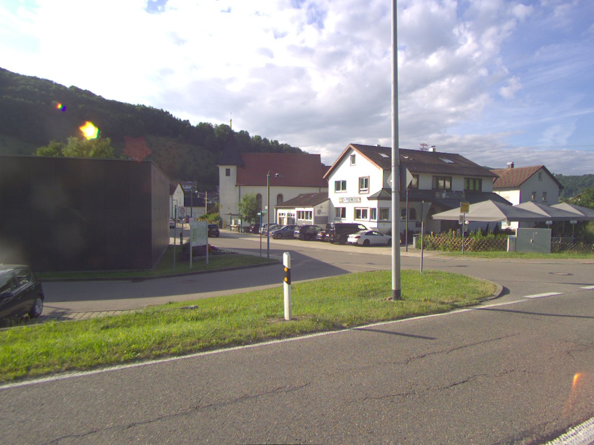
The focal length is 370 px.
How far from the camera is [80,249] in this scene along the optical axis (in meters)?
18.4

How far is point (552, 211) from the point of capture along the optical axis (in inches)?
1188

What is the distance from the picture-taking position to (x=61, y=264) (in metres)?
18.3

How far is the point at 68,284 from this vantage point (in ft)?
46.7

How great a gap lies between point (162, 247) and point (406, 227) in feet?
77.8

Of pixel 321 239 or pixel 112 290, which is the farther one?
pixel 321 239

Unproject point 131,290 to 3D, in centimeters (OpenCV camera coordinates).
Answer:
(-606, 240, 1308)

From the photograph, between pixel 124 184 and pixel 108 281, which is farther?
pixel 124 184

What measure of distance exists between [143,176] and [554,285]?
59.4 feet

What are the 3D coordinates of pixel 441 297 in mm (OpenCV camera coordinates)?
(3018, 1504, 7767)

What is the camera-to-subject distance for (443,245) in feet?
91.2

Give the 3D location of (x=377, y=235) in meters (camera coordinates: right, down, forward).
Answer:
(7.25, 1.14, 33.48)

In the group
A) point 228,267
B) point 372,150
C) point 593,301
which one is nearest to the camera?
point 593,301

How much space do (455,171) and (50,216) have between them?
38006 millimetres

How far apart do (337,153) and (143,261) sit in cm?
2828

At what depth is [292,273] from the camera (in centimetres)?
1560

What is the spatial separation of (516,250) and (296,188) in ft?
158

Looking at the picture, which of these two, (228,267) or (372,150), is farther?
(372,150)

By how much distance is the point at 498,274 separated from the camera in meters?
12.8

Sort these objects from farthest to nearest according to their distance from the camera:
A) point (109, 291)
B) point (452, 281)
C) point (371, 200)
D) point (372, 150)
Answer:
1. point (372, 150)
2. point (371, 200)
3. point (109, 291)
4. point (452, 281)

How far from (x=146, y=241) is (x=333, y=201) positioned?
92.4 ft

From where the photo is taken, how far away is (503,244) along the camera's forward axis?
2522cm

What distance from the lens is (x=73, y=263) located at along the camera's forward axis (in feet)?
60.5
